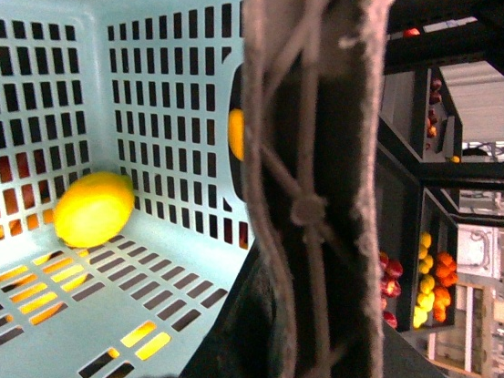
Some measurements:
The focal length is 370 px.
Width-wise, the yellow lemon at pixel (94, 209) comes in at 7.2 cm.
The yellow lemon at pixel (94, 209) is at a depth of 30.0 cm.
